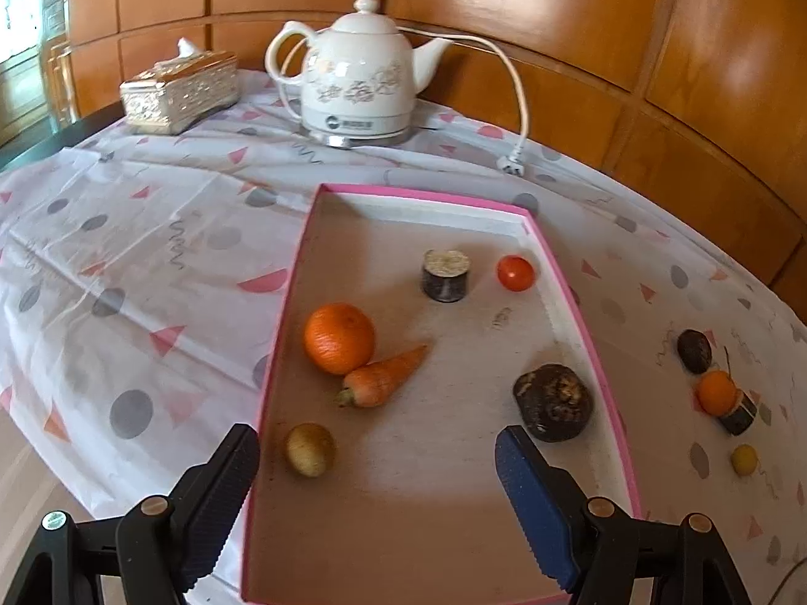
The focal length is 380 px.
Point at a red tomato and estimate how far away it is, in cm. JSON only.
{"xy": [516, 272], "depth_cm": 26.6}
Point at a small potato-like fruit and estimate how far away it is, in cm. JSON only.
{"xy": [310, 449], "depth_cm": 15.9}
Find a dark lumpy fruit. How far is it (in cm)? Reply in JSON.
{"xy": [553, 403], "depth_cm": 18.8}
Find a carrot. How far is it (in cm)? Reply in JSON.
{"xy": [383, 378], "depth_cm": 19.4}
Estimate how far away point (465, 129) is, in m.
0.474
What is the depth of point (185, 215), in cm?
31.0
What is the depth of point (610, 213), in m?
0.364
